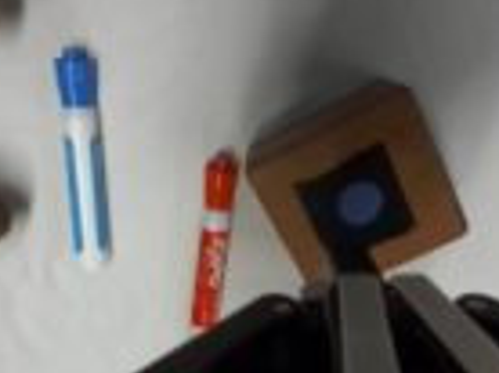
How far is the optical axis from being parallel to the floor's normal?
17°
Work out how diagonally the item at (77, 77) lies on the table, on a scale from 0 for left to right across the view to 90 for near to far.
89°
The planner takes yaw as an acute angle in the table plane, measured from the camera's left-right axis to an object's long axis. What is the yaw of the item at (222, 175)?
82°
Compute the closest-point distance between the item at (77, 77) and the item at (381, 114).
3.1 in
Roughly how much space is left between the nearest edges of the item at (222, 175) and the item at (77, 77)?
2.0 in
